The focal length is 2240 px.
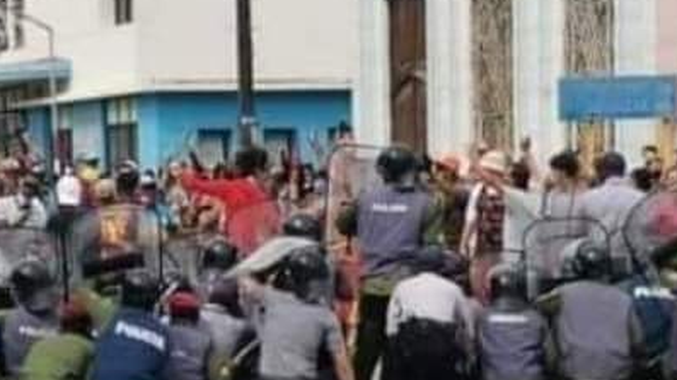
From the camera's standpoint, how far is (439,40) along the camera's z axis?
34725 millimetres

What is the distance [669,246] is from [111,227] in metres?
4.05

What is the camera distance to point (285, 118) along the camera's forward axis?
49914 mm

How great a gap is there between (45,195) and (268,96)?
23.3 m

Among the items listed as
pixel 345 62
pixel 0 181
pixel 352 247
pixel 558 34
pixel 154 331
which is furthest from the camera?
pixel 345 62

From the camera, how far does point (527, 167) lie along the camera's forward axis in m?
20.7

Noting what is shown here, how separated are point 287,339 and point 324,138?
3522cm

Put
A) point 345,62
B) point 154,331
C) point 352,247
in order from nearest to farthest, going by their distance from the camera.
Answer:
point 154,331 → point 352,247 → point 345,62

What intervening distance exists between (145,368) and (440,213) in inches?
127

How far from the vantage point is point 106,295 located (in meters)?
14.9

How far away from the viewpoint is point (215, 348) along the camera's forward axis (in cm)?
1390

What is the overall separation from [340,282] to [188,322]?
2.51 m

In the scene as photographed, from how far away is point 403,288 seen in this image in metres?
14.6

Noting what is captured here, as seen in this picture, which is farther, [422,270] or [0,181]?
[0,181]

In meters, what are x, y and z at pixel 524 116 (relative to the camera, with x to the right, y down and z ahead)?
(2.70, -1.06, 32.76)

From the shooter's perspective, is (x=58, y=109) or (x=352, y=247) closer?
(x=352, y=247)

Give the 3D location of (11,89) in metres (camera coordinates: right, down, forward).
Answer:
(-8.36, -2.57, 57.18)

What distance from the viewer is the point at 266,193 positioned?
67.6 ft

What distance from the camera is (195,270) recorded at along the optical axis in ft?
53.4

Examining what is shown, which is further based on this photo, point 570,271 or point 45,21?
point 45,21

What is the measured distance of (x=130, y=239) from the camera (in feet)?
54.2

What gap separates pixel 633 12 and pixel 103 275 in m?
16.2

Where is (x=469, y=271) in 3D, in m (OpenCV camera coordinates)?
(0.95, 0.59, 16.28)
